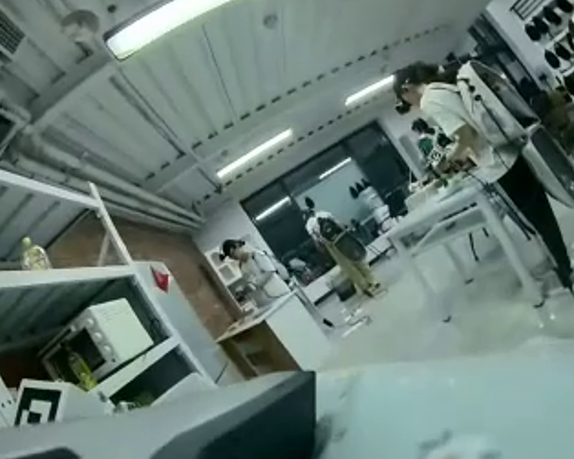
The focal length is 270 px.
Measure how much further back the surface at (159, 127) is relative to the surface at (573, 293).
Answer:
about 6.2 ft
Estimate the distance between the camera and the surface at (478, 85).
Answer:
about 3.1 ft
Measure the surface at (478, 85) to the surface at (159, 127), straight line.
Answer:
about 9.5 ft
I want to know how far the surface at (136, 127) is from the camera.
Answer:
about 8.4 ft
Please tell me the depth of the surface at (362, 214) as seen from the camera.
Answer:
about 13.8 ft
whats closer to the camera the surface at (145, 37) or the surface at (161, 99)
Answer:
the surface at (145, 37)
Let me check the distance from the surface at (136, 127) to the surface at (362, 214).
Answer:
about 10.7 ft
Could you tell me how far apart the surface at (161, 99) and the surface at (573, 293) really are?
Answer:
about 11.2 ft
